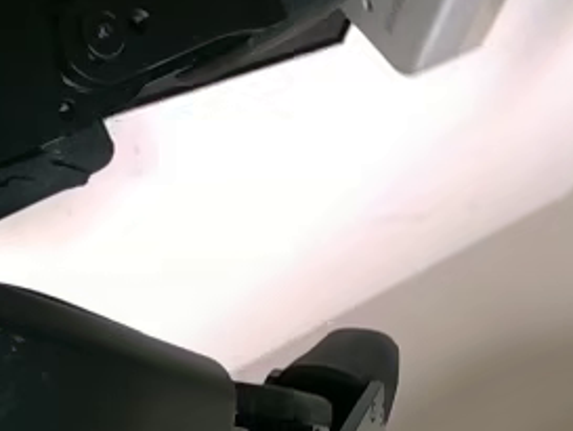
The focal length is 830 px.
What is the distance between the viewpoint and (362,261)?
662 mm

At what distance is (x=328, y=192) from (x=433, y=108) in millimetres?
75

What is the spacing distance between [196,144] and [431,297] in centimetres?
66.5

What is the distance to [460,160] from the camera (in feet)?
1.98

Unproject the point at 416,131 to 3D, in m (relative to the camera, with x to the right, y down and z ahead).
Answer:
(0.074, -0.050, 0.493)

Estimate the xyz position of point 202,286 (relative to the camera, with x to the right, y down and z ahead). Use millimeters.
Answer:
(-48, 40, 469)

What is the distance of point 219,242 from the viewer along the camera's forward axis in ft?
1.41

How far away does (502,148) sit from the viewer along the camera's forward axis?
0.65m

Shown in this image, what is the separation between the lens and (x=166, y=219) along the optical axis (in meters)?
0.37

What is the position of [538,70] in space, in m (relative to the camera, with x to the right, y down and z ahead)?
(0.157, -0.093, 0.540)

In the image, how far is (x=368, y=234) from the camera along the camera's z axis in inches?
23.87

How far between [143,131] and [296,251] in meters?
0.25

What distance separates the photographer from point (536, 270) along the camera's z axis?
101.1 centimetres

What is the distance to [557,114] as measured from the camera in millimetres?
661

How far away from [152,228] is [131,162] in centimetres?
6.1

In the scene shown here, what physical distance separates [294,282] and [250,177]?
21.2 centimetres

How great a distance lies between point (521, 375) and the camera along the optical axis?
0.94 m

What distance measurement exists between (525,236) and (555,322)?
109 millimetres
